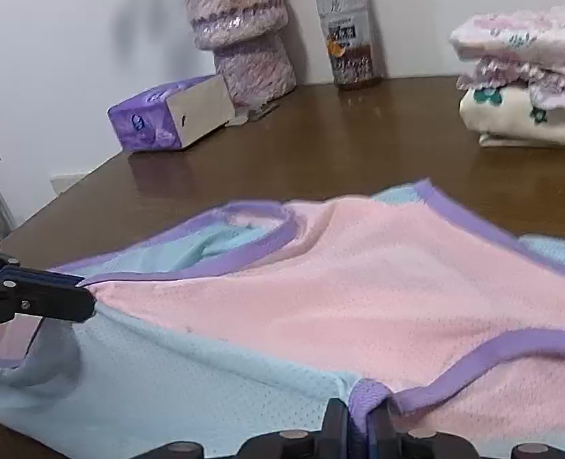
How far is the vest near (428, 304) away from the spot at pixel (371, 235) (centimetres)? Number only.
Answer:
7.4
How far is the spot at pixel (387, 210) away from the spot at pixel (171, 98) (centimetres)? Number only.
Answer:
35.8
How far is the spot at pixel (353, 295) away from the spot at pixel (37, 251) (centimetres)? Number only.
Answer:
37.3
How far is the spot at pixel (559, 425) away from the spot at pixel (32, 279) (centimetres)? Number only.
Answer:
26.1
